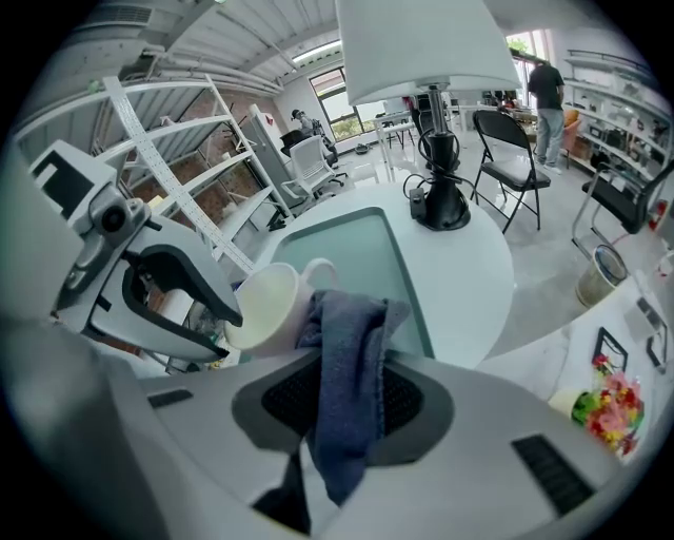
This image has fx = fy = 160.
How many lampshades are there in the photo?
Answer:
There is one lampshade.
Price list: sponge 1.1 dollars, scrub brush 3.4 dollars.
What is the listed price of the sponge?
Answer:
1.1 dollars
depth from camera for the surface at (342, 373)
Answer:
roughly 0.074 m
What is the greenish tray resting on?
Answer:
A white round-edged table
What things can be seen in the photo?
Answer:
A robot gripper, a cup, a cloth, a tray, a lamp, tables, chairs, shelves, flowers and a person are in view.
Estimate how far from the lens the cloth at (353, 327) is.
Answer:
roughly 0.085 m
